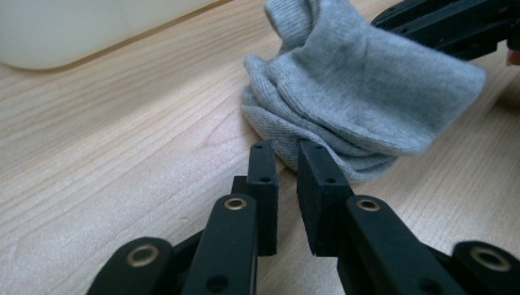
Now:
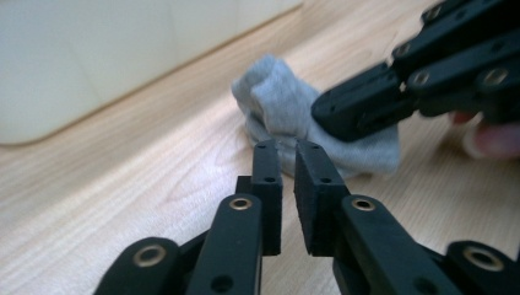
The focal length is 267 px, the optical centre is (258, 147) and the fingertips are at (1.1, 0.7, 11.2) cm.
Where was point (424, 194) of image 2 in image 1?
[479, 163]
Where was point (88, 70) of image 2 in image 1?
out of view
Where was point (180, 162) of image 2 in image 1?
[219, 106]
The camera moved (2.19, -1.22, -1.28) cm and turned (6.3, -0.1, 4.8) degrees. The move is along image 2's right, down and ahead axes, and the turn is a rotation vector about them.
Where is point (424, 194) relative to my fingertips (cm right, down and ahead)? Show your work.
Same point in image 1: (479, 163)
Lens distortion: small
Without the rotation = (479, 163) rotated by (-6.3, 0.1, -4.8) degrees = (484, 174)
Parallax in x = 484 - 424 = 60 px
Pixels from centre = 484 - 258 = 226 px
Depth = (focal length × move right - pixels from centre × move ahead) / parallax = (267 × 2.19 - 226 × (-1.28)) / 60 = (584.73 - (-289.28)) / 60 = 874.01 / 60 = 14.6 cm
Right of the camera = (x - centre x) × depth / focal length = (424 - 258) × 14.6 / 267 = 9.1 cm
Down from the camera = (y - centre y) × depth / focal length = (194 - 147) × 14.6 / 267 = 2.6 cm
Offset = (right, down, depth) - fingertips = (9.1, 2.6, 14.6) - (1.1, 0.7, 11.2) = (8.0, 1.9, 3.4) cm
Would the fingertips close on that exact spot? no
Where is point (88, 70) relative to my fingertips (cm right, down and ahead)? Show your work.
Same point in image 1: out of view, so can't triangulate
Depth by eye ≈ 13.9 cm
Right of the camera ≈ -9.0 cm
Down from the camera ≈ -4.0 cm
Offset = (right, down, depth) - fingertips = (-9.0, -4.0, 13.9) - (1.1, 0.7, 11.2) = (-10.1, -4.7, 2.7) cm
Would the fingertips close on that exact spot? no
